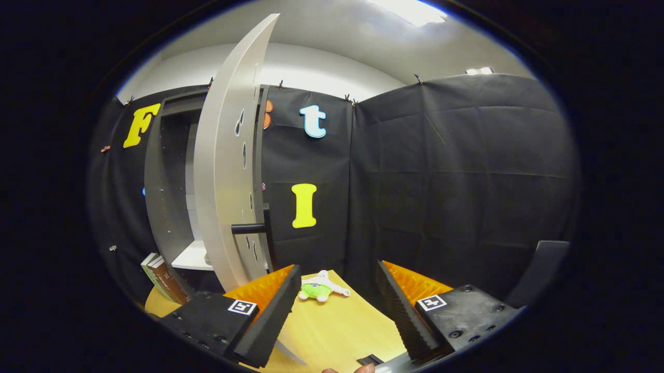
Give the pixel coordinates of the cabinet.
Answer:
(171, 197)

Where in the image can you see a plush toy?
[319, 288]

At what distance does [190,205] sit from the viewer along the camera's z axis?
0.541m

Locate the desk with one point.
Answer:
(342, 331)
